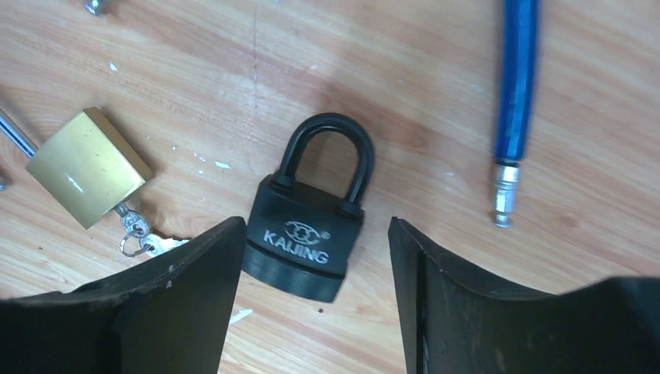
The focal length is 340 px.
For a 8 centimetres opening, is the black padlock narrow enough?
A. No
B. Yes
B
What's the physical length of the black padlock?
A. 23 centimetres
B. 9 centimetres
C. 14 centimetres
B
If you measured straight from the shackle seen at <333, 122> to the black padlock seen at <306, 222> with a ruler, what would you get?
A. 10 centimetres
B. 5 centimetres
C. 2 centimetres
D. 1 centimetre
B
